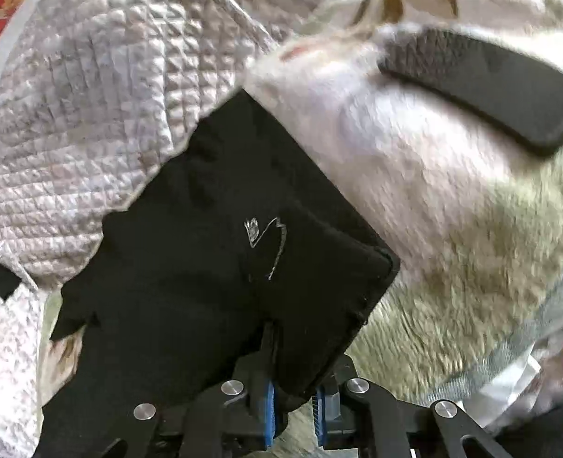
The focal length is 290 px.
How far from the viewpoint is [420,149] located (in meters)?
0.136

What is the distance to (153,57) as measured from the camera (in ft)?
1.229

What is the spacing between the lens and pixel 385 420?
0.058 metres

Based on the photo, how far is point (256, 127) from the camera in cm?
27.2

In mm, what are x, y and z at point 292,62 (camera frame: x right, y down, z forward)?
(12, -204, 306)

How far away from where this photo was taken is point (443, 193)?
4.65 inches

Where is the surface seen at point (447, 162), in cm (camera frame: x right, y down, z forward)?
(8.2, -3.5, 12.2)

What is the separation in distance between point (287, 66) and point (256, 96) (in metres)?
0.053

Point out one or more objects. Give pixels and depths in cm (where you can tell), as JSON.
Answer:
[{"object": "fuzzy blanket", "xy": [480, 245], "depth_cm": 10.0}, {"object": "dark phone", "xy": [493, 82], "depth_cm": 11.8}, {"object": "pants", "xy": [224, 263]}]

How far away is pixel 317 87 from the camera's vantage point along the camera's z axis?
0.237m

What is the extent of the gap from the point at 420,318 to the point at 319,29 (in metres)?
0.410

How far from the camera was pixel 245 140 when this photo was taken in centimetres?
26.8

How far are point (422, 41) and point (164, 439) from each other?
28.1cm

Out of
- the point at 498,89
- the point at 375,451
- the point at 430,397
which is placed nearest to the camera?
the point at 375,451

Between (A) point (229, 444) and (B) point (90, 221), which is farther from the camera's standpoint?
(B) point (90, 221)

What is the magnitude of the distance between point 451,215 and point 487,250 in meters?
0.024

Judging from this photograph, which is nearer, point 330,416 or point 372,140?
point 330,416

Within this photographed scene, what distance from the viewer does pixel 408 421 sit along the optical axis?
62 millimetres
